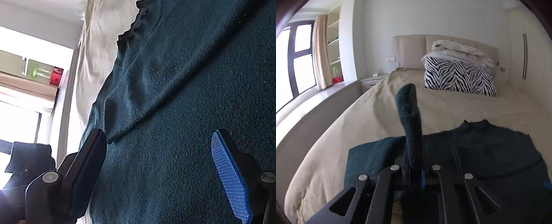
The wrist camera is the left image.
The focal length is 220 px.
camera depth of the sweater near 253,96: 16 centimetres.
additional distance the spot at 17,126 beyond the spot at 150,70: 212 centimetres.
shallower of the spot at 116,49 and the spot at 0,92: The spot at 116,49.
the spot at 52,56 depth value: 221 centimetres.
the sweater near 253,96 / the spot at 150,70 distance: 19 centimetres.
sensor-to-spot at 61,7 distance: 215 centimetres.
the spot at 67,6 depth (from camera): 214 centimetres.
